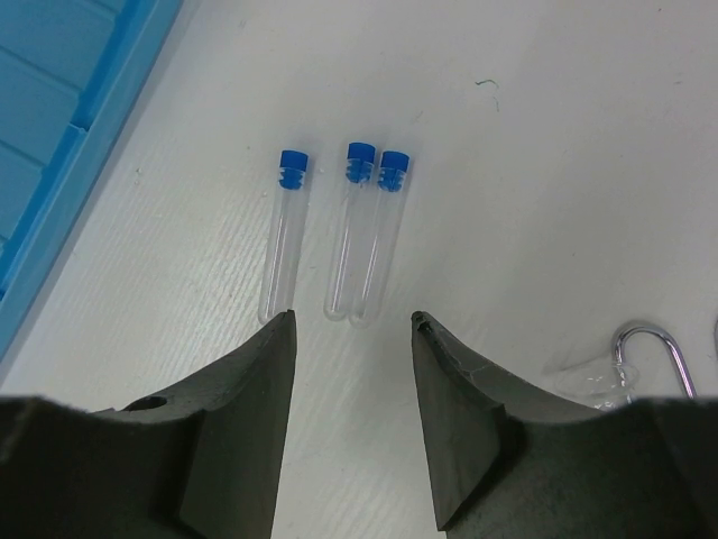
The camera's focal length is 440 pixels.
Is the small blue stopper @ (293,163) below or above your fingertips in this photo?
above
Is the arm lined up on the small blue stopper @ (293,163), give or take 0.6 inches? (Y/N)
N
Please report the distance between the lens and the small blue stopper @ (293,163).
8.1 inches
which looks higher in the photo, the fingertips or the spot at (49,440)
the fingertips
